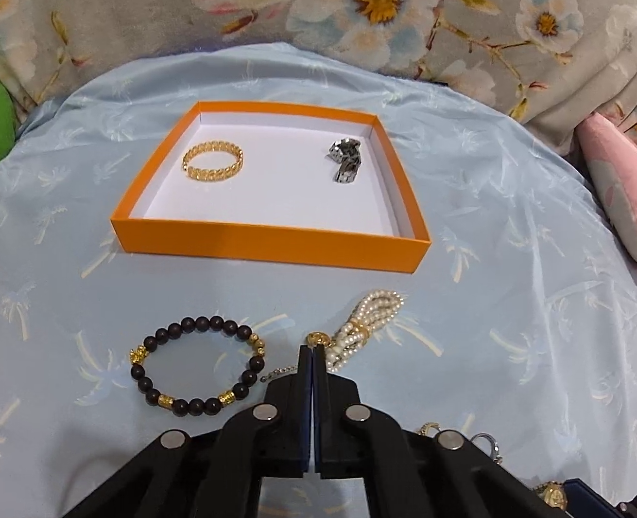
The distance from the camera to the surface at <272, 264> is 19.0 centimetres.
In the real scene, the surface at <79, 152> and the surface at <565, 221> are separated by 64.4 centimetres, point to point.
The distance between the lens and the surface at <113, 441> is 9.9 centimetres.
